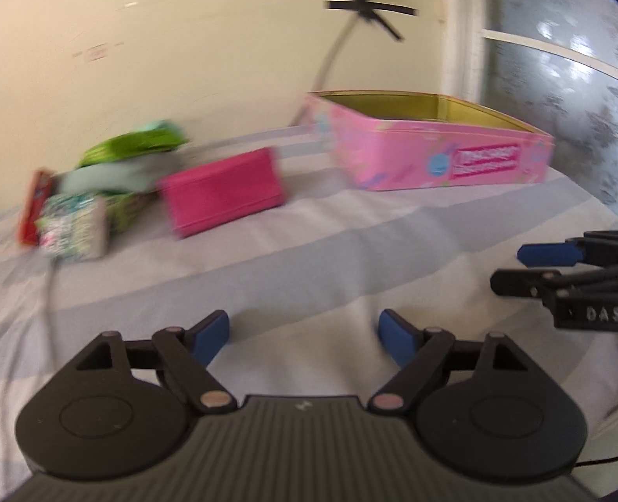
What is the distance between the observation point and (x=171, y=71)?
381 millimetres

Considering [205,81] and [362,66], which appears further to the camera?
[362,66]

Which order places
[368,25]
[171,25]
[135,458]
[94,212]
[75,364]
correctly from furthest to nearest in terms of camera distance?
[368,25], [171,25], [94,212], [75,364], [135,458]

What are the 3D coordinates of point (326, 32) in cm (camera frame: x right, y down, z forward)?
(3.7, -41.6, 44.3)

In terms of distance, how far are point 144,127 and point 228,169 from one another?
0.324 m

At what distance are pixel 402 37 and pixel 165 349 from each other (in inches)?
27.73

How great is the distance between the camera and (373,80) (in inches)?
21.32

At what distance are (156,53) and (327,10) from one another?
0.322 meters

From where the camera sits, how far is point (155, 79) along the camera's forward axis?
0.376 m

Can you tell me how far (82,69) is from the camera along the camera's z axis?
29.9 centimetres

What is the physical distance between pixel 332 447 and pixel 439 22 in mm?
819

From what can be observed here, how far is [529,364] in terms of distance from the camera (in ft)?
0.214

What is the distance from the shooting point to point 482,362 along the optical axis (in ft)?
0.234

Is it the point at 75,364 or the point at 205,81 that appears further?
the point at 205,81

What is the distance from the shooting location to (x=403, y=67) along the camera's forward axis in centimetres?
54.5

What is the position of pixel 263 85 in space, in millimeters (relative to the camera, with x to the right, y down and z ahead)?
(-82, -299, 465)

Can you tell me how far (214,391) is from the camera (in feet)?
0.208
